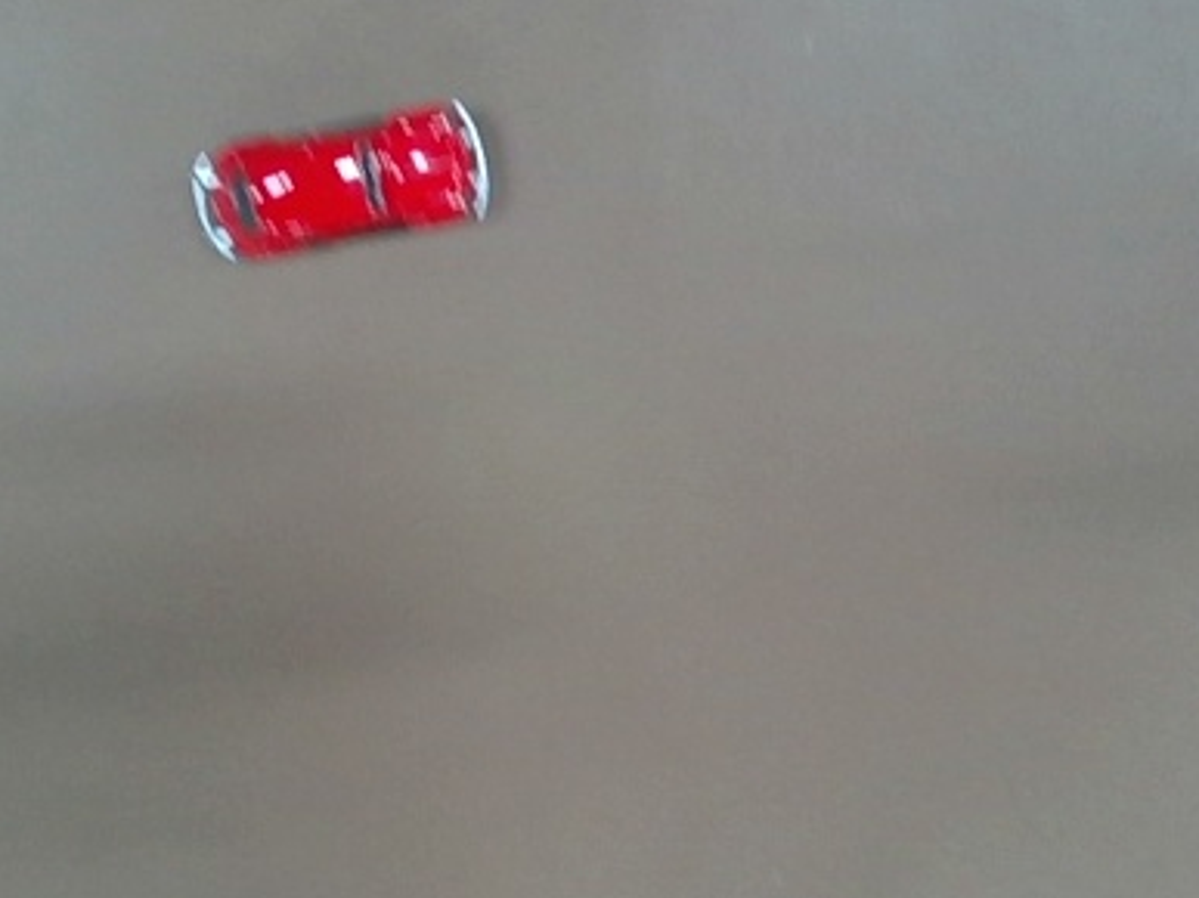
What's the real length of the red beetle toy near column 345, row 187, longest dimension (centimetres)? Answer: Probably 11.9 centimeters.
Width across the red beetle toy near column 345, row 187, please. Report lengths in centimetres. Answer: Something like 4.1 centimeters.
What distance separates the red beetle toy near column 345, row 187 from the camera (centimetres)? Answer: The red beetle toy near column 345, row 187 sits about 47.5 centimeters away.
